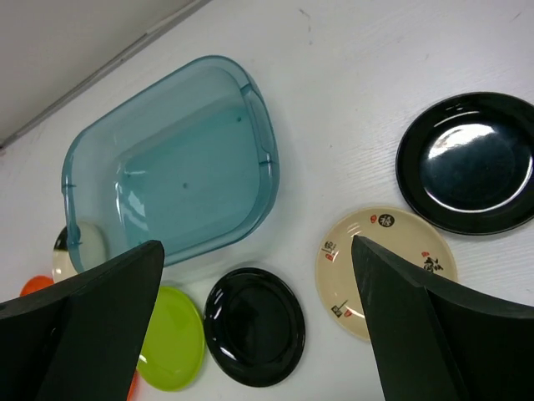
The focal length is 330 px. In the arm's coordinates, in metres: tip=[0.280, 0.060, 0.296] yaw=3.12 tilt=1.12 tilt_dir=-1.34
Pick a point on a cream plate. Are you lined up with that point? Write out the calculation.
Cream plate: pixel (395, 229)
Where the gripper would land, going straight down: (371, 257)
Gap right in the picture: about 0.031 m
Gap up in the picture: about 0.031 m
Picture right, in the arm's axes = (cos(yaw), sin(yaw)) = (cos(3.12), sin(3.12)) = (-1.000, 0.022)
Picture up, in the arm's axes = (-sin(yaw), cos(yaw)) = (-0.022, -1.000)
Move = gap right * picture right + gap up * picture up = 0.031 * (-1.000, 0.022) + 0.031 * (-0.022, -1.000) = (-0.032, -0.030) m
Goal = tip + move = (0.280, 0.060) + (-0.032, -0.030) = (0.248, 0.030) m
Distance to move = sqrt((-0.032)^2 + (-0.030)^2) = 0.044 m
Lined up (within 0.02 m)? 0.044 >= 0.02, so no
